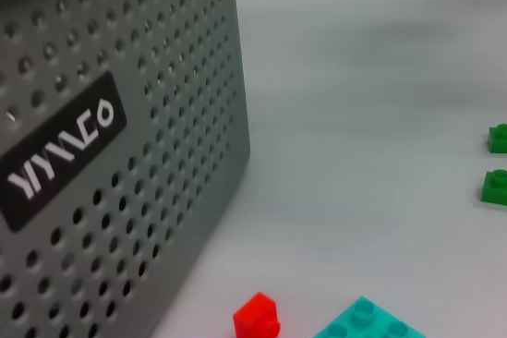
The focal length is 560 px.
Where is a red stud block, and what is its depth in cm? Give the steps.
Position in the image: (256, 319)
Opposite edges: (234, 325), (278, 318)
Apparent span = √((278 − 234)² + (325 − 318)²) = 45 px
True span ≈ 1.8 cm
Distance = focal length × true span / apparent span = 560 × 1.8 / 45 = 22.4 cm
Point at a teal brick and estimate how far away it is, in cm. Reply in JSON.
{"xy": [368, 334], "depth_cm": 21.6}
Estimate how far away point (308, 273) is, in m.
0.26
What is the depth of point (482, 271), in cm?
25.3
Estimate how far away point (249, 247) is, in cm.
28.0
